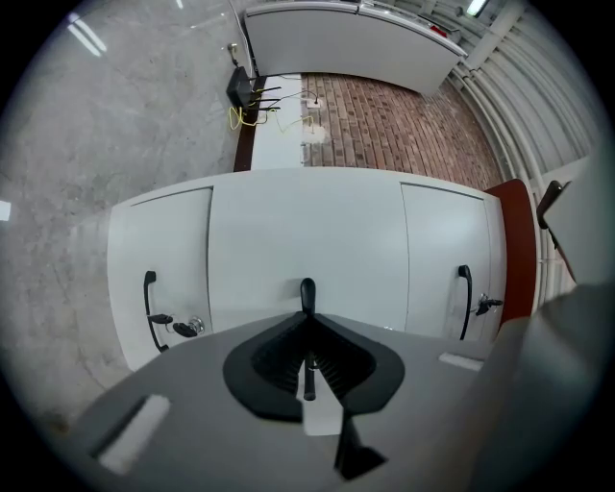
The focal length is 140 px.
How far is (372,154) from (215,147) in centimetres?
82.7

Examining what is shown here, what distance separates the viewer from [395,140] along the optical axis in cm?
74.7

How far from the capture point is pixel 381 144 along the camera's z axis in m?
0.744

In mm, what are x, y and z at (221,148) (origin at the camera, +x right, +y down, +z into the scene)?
(-402, -443, 538)

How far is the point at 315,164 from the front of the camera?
0.735 meters

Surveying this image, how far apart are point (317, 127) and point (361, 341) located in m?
1.037

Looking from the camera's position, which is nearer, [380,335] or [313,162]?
[380,335]

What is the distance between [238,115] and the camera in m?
0.610

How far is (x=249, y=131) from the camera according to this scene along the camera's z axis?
2.259 feet

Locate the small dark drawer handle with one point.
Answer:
(307,292)

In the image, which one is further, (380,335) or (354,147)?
(354,147)

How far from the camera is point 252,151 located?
686 mm

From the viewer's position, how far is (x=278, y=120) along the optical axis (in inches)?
28.42

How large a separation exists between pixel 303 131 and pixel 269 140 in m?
0.217

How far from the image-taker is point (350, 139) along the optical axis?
2.446 ft

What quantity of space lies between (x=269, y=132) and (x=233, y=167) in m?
0.308

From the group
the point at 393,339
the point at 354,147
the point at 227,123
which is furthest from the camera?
the point at 354,147

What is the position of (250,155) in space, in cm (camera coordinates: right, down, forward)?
(-31.5, -48.4, 68.3)

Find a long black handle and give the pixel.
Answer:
(147, 297)

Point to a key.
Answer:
[180,329]
